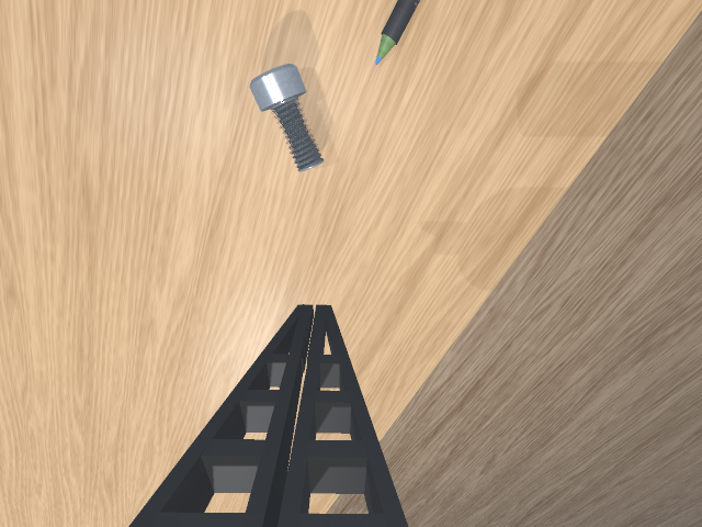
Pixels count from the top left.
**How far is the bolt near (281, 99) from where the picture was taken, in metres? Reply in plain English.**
The bolt near (281, 99) appears at a camera distance of 0.137 m.

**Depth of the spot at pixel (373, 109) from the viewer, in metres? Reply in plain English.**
The estimated depth of the spot at pixel (373, 109) from the camera is 0.162 m.

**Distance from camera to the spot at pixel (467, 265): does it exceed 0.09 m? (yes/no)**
Yes

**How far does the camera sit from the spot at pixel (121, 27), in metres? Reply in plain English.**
The spot at pixel (121, 27) lies at roughly 0.143 m from the camera.

